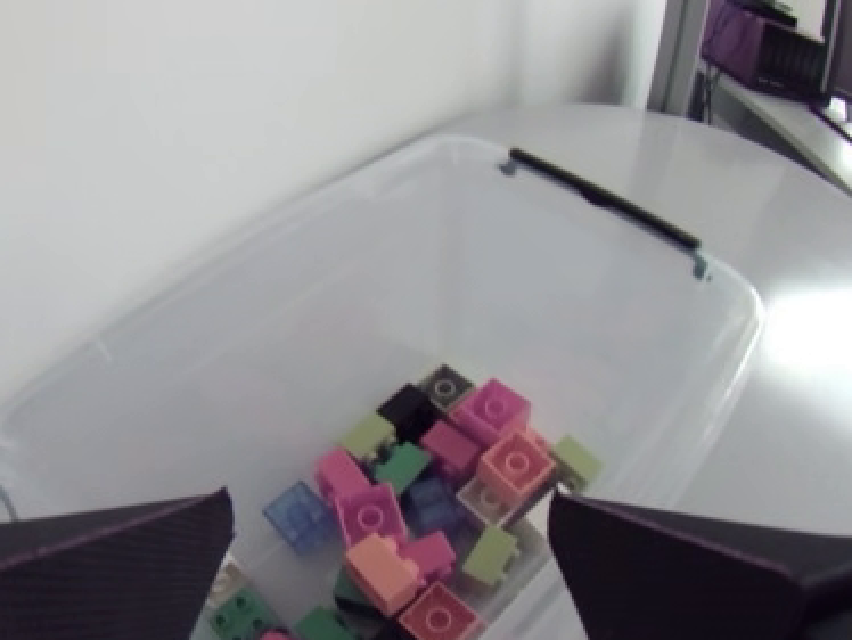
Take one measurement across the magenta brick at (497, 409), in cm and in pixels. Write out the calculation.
True size ≈ 3.8 cm
Endpoints: (471, 436), (514, 392)
Size in the image = sqrt((514 - 471)^2 + (436 - 392)^2) = 62 px
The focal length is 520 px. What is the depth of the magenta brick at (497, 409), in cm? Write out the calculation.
Depth = focal length * true size / size in the image = 520 * 3.8 / 62 = 31.9 cm
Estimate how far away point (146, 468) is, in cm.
21.9
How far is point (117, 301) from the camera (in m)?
0.433
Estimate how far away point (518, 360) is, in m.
0.312
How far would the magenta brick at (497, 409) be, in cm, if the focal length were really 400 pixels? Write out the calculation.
Depth = focal length * true size / size in the image = 400 * 3.8 / 62 = 24.5 cm
